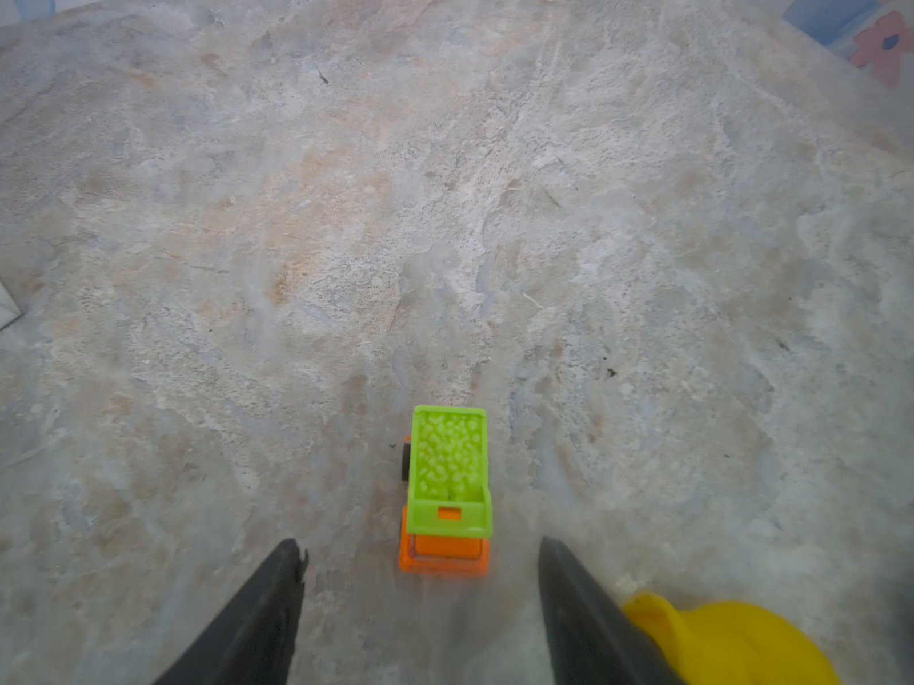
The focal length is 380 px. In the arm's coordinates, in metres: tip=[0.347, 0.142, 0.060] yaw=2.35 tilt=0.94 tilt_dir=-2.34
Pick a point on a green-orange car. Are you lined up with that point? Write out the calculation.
Green-orange car: at (447, 468)
Where the gripper would land if lowered vertically: (418, 558)
Offset right in the picture ≈ 0.010 m
Offset up in the picture ≈ 0.023 m
Picture right, in the arm's axes = (cos(yaw), sin(yaw)) = (cos(2.35), sin(2.35)) = (-0.703, 0.711)
Picture up, in the arm's axes = (-sin(yaw), cos(yaw)) = (-0.711, -0.703)
Move = offset right · picture right + offset up · picture up = 0.010 · (-0.703, 0.711) + 0.023 · (-0.711, -0.703) = (-0.023, -0.009) m
Goal = tip + move = (0.347, 0.142) + (-0.023, -0.009) = (0.324, 0.133) m
Length of the move = √((-0.023)² + (-0.009)²) = 0.025 m
Lined up (within 0.02 m)? 0.025 ≥ 0.02, so no
